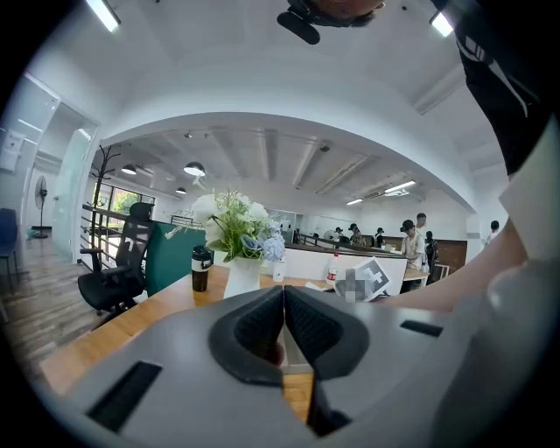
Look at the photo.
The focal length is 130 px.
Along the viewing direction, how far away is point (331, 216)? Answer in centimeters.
It's about 664.2 cm away.
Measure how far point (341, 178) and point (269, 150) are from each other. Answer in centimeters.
Straight line: 285.3 cm.
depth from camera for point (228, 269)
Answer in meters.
Depth: 0.897 m.
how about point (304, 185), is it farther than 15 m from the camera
No
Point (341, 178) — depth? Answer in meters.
The camera is 4.591 m from point (341, 178).
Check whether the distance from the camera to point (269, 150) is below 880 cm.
Yes
